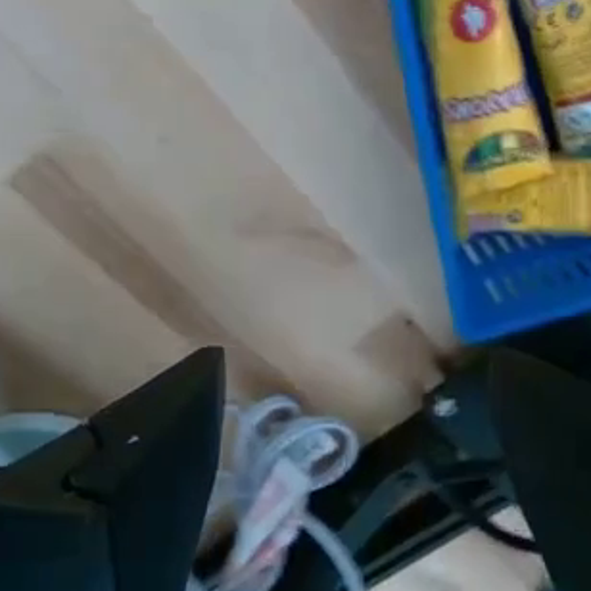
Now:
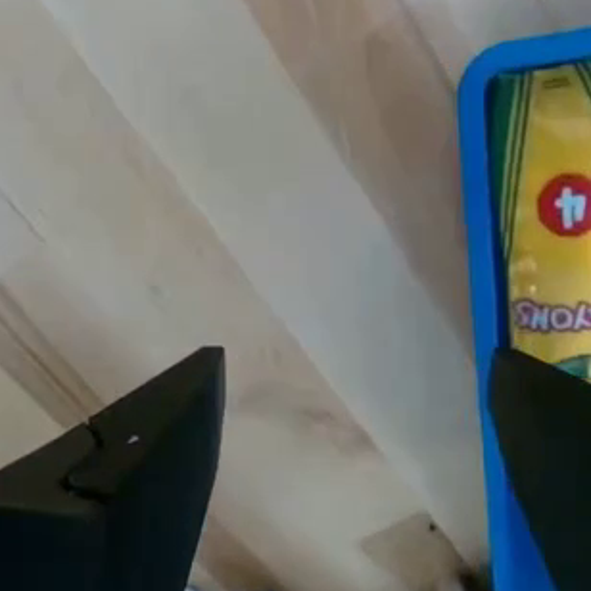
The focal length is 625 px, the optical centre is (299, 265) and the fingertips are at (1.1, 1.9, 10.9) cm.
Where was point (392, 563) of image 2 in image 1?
[383, 362]
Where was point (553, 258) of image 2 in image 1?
[465, 60]
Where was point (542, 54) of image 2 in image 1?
out of view
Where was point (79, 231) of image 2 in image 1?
[102, 98]
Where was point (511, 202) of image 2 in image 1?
[429, 20]
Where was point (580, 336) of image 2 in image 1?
[492, 118]
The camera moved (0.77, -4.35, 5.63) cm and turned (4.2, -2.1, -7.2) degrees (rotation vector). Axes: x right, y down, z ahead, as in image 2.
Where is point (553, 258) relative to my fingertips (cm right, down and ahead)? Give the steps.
In image 1: (465, 60)
Lens distortion: small
Corrected for the turn = (465, 60) rotated by (-4.2, 2.1, 7.2) degrees = (508, 131)
Parallax in y = 131 - 258 = -127 px
Pixels from centre = 131 - 265 = -134 px
Depth = (focal length * move down - pixels from centre * move ahead) / parallax = (625 * (-4.35) - (-134) * 5.63) / (-127) = (-2718.75 - (-754.42)) / (-127) = -1964.33 / (-127) = 15.5 cm
Right of the camera = (x - centre x) * depth / focal length = (553 - 299) * 15.5 / 625 = 6.3 cm
Down from the camera = (y - centre y) * depth / focal length = (258 - 265) * 15.5 / 625 = -0.2 cm
From the fingertips = (right, down, depth) - fingertips = (6.3, -0.2, 15.5) - (1.1, 1.9, 10.9) = (5.2, -2.1, 4.6) cm
If I closed now, would that point be between the fingertips? no
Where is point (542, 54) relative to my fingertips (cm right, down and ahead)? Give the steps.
In image 1: out of view, so can't triangulate
Depth by eye ~ 11.0 cm
Right of the camera = (x - centre x) * depth / focal length = (542 - 299) * 11.0 / 625 = 4.3 cm
Down from the camera = (y - centre y) * depth / focal length = (54 - 265) * 11.0 / 625 = -3.7 cm
From the fingertips = (right, down, depth) - fingertips = (4.3, -3.7, 11.0) - (1.1, 1.9, 10.9) = (3.2, -5.6, 0.1) cm
If I closed now, would that point be between the fingertips? no
